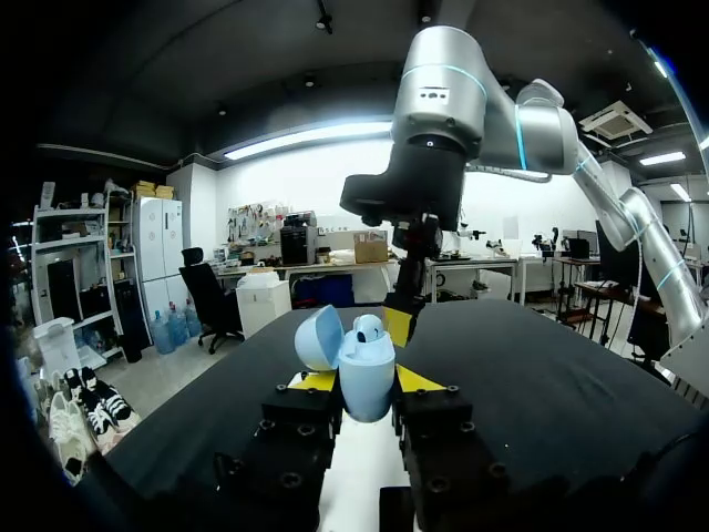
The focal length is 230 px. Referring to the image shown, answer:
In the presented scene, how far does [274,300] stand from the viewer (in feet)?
6.682

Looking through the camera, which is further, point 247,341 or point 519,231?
point 519,231

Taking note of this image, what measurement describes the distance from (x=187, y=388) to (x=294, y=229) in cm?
255.3

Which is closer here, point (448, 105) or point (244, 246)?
point (448, 105)

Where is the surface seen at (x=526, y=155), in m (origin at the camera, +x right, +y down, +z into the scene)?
(0.181, -0.143, 0.199)

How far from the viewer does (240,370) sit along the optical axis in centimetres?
31.6

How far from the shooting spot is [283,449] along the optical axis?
5.5 centimetres

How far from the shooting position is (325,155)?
2.986 metres

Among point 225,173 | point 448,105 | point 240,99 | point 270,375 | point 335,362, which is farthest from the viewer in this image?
point 225,173

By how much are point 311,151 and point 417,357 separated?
3.436 m

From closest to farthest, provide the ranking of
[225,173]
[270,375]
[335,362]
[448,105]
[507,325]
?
1. [335,362]
2. [448,105]
3. [270,375]
4. [507,325]
5. [225,173]

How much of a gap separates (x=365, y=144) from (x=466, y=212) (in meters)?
1.712

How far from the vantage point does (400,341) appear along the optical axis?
23.1 cm

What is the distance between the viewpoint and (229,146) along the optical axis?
2.596 m

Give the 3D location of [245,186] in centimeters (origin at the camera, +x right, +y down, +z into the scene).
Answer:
(-198.0, -146.0, 310.9)

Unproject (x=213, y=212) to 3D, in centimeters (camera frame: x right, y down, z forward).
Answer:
(-260.3, -110.7, 311.7)

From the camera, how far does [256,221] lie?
122.61 inches

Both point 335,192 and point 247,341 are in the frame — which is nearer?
point 247,341

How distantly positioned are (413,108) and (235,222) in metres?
3.777

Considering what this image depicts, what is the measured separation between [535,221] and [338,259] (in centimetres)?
292.8

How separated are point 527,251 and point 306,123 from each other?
3556 millimetres

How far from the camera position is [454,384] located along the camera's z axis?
269 mm

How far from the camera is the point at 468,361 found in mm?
321
